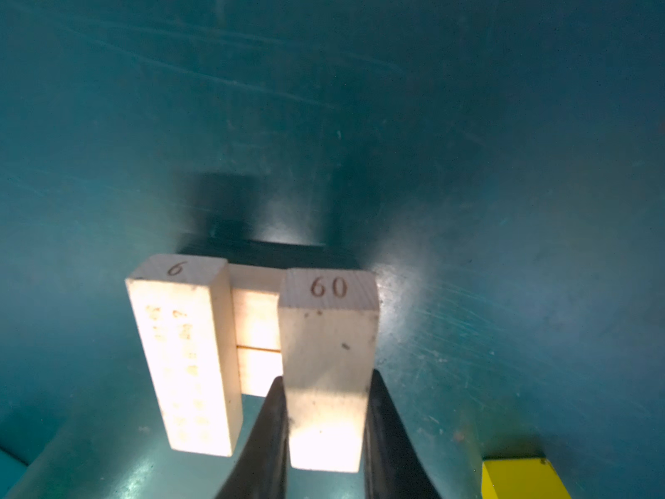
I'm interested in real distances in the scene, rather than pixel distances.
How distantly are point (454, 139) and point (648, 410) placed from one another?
0.147 m

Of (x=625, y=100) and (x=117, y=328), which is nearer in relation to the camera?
(x=625, y=100)

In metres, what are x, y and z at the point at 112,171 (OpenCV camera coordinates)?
(-0.078, -0.026, 0.093)

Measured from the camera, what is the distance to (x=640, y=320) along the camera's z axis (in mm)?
115

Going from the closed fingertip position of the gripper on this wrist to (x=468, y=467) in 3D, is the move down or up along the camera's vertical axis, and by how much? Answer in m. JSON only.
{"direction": "down", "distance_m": 0.062}

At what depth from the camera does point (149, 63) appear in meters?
0.078

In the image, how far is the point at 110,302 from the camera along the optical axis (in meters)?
0.119

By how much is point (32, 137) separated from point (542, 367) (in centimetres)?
21.2

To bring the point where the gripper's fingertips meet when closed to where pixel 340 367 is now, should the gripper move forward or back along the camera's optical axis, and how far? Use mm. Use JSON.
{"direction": "back", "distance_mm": 26}

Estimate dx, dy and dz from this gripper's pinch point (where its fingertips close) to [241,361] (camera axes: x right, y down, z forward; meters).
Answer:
(-0.028, -0.004, 0.011)

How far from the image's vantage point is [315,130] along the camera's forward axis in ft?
0.283

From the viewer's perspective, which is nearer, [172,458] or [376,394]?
[376,394]

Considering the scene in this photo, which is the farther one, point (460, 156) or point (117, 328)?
point (117, 328)

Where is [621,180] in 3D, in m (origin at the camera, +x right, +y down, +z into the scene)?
(0.090, -0.020, 0.092)

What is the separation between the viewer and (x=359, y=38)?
0.076 m

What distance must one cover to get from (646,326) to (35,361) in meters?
0.270

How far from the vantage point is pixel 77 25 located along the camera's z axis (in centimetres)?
7.4

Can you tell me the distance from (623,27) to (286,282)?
0.351 feet

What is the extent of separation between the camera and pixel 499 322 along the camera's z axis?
0.117m

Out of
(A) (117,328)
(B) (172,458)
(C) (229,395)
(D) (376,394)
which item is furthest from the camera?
(B) (172,458)

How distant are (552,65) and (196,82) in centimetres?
10.2

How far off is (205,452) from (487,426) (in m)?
0.127

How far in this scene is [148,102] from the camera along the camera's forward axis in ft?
0.272

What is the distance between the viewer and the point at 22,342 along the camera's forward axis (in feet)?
0.428

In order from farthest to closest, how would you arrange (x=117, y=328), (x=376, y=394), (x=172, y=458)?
(x=172, y=458) → (x=117, y=328) → (x=376, y=394)

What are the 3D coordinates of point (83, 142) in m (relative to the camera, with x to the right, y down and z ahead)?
(-0.086, -0.034, 0.089)

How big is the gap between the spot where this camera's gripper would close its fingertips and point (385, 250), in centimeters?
5.2
